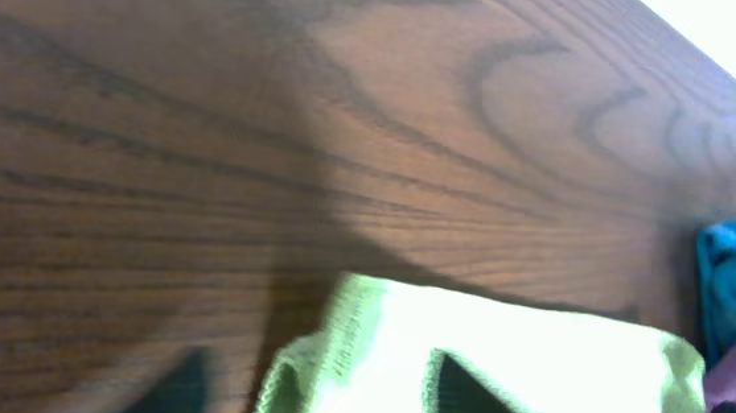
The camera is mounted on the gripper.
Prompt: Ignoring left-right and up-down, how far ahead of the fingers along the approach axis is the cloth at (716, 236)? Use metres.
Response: 0.231 m

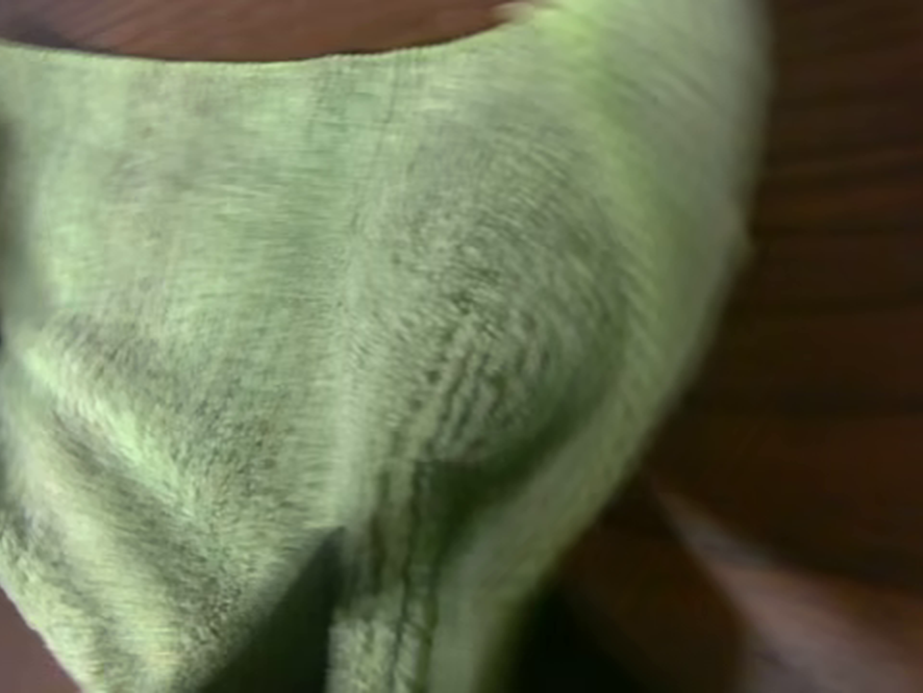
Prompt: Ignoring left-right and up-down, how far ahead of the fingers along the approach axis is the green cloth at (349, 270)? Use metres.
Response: 0.064 m

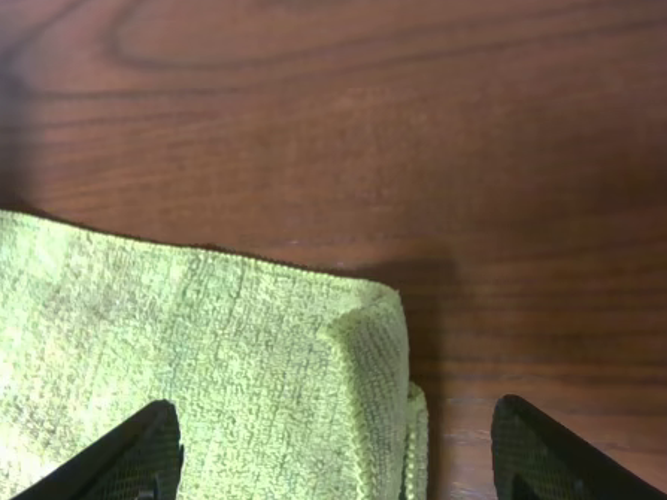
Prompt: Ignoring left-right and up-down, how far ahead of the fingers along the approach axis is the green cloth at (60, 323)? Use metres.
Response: 0.115 m

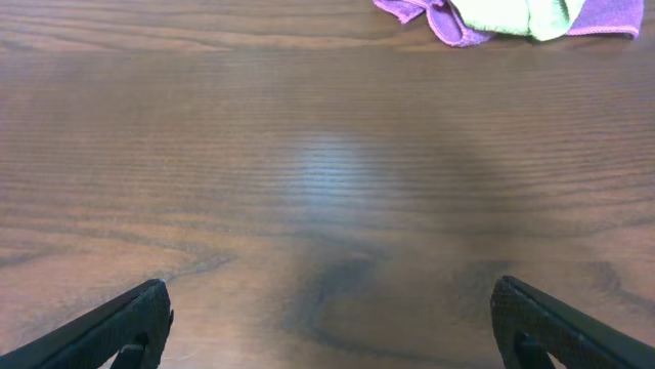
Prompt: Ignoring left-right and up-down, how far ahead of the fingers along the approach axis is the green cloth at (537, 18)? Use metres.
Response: 0.228 m

